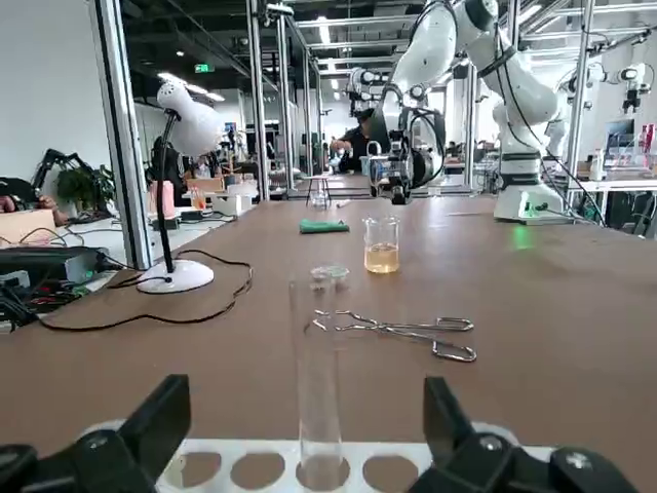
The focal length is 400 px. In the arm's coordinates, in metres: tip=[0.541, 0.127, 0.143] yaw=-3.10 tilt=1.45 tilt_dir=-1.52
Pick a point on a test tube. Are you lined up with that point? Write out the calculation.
Test tube: at (318, 381)
Spot straight below the gripper: (316, 472)
Error right in the image ≈ -0.016 m
Error up in the image ≈ 0.218 m
Image right, in the arm's axes = (cos(yaw), sin(yaw)) = (cos(-3.10), sin(-3.10)) = (-0.999, -0.042)
Image up, in the arm's axes = (-sin(yaw), cos(yaw)) = (0.042, -0.999)
Move = error right * image right + error up * image up = -0.016 * (-0.999, -0.042) + 0.218 * (0.042, -0.999) = (0.025, -0.217) m
Target = tip + move = (0.541, 0.127) + (0.025, -0.217) = (0.566, -0.090) m
Length of the move = sqrt(0.025^2 + (-0.217)^2) = 0.218 m
Lined up (within 0.02 m)? 0.218 >= 0.02, so no
